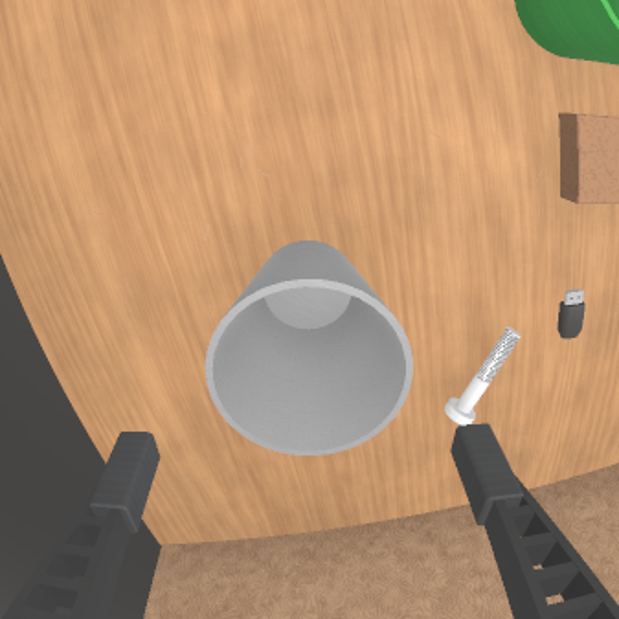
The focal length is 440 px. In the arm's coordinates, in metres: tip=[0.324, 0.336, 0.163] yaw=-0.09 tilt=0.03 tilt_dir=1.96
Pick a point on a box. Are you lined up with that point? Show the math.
Box: pixel (614, 160)
Where the gripper would land: (305, 259)
Offset right in the image ≈ 0.180 m
Offset up in the image ≈ 0.074 m
Image right, in the arm's axes = (cos(yaw), sin(yaw)) = (cos(-0.09), sin(-0.09)) = (0.996, -0.090)
Image up, in the arm's axes = (-sin(yaw), cos(yaw)) = (0.090, 0.996)
Move = offset right × image right + offset up × image up = 0.180 × (0.996, -0.090) + 0.074 × (0.090, 0.996) = (0.186, 0.058) m
Target = tip + move = (0.324, 0.336) + (0.186, 0.058) = (0.510, 0.394) m
Length of the move = √(0.186² + 0.058²) = 0.195 m
Lined up (within 0.02 m)? 0.195 ≥ 0.02, so no
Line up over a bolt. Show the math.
Bolt: pixel (480, 382)
Where the gripper would land: (305, 259)
Offset right in the image ≈ 0.115 m
Offset up in the image ≈ -0.080 m
Image right, in the arm's axes = (cos(yaw), sin(yaw)) = (cos(-0.09), sin(-0.09)) = (0.996, -0.090)
Image up, in the arm's axes = (-sin(yaw), cos(yaw)) = (0.090, 0.996)
Move = offset right × image right + offset up × image up = 0.115 × (0.996, -0.090) + (-0.080) × (0.090, 0.996) = (0.107, -0.090) m
Target = tip + move = (0.324, 0.336) + (0.107, -0.090) = (0.431, 0.246) m
Length of the move = √(0.107² + (-0.090)²) = 0.140 m
Lined up already (within 0.02 m)? 0.140 ≥ 0.02, so no
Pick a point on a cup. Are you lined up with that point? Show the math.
Cup: pixel (309, 355)
Where the gripper would land: (305, 259)
Offset right in the image ≈ 0.001 m
Offset up in the image ≈ -0.049 m
Image right, in the arm's axes = (cos(yaw), sin(yaw)) = (cos(-0.09), sin(-0.09)) = (0.996, -0.090)
Image up, in the arm's axes = (-sin(yaw), cos(yaw)) = (0.090, 0.996)
Move = offset right × image right + offset up × image up = 0.001 × (0.996, -0.090) + (-0.049) × (0.090, 0.996) = (-0.003, -0.049) m
Target = tip + move = (0.324, 0.336) + (-0.003, -0.049) = (0.321, 0.287) m
Length of the move = √((-0.003)² + (-0.049)²) = 0.049 m
Lined up (within 0.02 m)? 0.049 ≥ 0.02, so no
